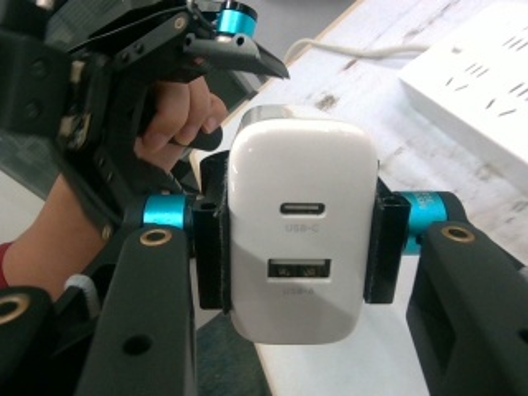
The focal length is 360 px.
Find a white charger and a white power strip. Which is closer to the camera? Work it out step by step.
White charger: at (302, 157), depth: about 8.5 cm
White power strip: at (505, 83), depth: about 20.1 cm
Depths: 8.5 < 20.1
Answer: white charger
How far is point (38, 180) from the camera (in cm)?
263.4
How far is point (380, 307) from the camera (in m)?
0.193
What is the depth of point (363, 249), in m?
0.091
